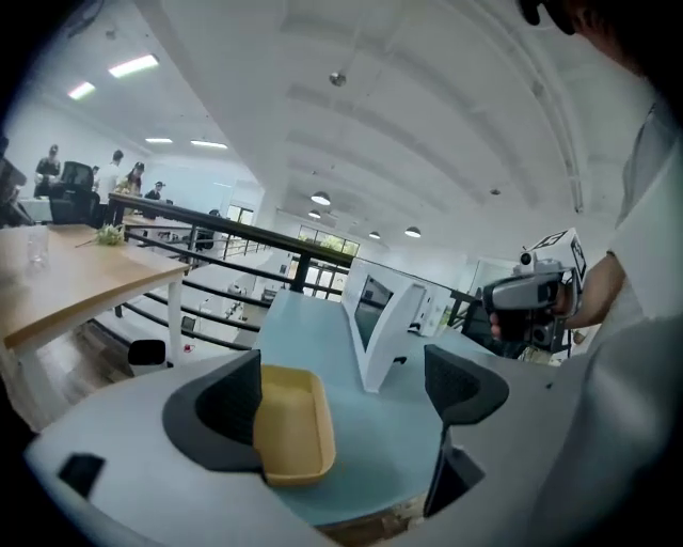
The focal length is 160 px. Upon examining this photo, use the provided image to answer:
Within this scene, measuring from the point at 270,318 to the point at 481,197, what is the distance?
5.36 metres

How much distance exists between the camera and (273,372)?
0.23 m

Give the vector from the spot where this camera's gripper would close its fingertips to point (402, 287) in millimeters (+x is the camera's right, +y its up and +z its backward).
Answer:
(96, 27, -169)

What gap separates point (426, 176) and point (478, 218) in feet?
6.98

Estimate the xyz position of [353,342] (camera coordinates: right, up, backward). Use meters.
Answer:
(0.028, -0.217, -0.485)

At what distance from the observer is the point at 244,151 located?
219.7 cm

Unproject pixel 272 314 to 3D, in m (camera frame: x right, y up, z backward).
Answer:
(-0.241, -0.139, -0.508)

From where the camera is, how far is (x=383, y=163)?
375.4cm

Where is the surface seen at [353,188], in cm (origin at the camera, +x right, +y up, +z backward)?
(31.7, 297.0, -530.9)

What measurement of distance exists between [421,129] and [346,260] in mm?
3269

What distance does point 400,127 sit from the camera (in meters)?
2.42

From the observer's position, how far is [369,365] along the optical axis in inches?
11.15

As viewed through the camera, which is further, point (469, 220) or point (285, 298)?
point (469, 220)

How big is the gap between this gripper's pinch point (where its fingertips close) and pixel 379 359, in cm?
21.1

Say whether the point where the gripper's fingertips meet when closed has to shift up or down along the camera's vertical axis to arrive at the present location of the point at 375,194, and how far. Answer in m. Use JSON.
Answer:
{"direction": "up", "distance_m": 2.837}

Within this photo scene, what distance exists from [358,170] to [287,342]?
513.4 centimetres

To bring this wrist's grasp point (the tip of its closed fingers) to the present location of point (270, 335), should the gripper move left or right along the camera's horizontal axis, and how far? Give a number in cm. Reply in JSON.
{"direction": "left", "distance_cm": 20.3}

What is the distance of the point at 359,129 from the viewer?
2.79m

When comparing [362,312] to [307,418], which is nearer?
[307,418]

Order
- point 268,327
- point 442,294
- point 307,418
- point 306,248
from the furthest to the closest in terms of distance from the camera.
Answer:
point 306,248
point 442,294
point 268,327
point 307,418

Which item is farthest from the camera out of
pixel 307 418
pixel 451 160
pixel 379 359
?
pixel 451 160

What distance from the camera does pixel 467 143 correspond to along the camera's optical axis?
2078mm

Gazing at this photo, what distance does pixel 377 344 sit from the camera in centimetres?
27.9

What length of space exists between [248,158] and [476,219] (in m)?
6.12

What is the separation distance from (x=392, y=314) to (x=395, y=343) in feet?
0.19

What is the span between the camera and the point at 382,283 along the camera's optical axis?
1.296 ft

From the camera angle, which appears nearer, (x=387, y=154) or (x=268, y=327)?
(x=268, y=327)
